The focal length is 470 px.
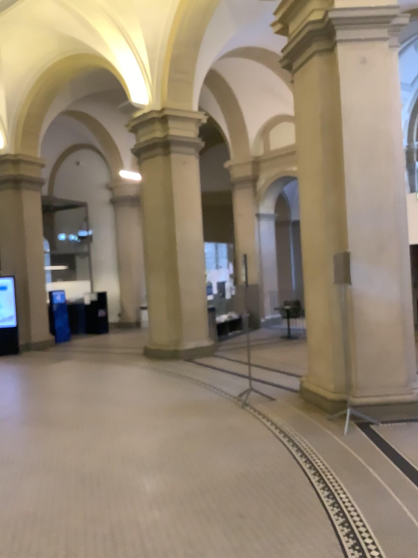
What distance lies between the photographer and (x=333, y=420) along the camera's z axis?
4.75 m

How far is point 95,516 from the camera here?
3137mm

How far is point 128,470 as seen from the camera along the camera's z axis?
3.81 m

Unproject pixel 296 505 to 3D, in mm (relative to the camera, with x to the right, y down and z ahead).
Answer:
(589, 1556, 3133)

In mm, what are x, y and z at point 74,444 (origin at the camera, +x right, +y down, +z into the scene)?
(-1270, 1625, 4434)

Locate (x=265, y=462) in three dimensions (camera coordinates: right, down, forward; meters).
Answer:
(0.47, 1.55, 3.84)

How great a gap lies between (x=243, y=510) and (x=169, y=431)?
1656mm

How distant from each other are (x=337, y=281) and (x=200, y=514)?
2662 millimetres

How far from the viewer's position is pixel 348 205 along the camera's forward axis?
4.94 m

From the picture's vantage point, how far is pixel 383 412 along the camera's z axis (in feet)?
15.9

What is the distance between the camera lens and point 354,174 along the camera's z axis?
196 inches

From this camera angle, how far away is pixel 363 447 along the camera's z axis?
4.06 metres

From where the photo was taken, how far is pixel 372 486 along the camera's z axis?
11.0 ft

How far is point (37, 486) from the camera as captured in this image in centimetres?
363
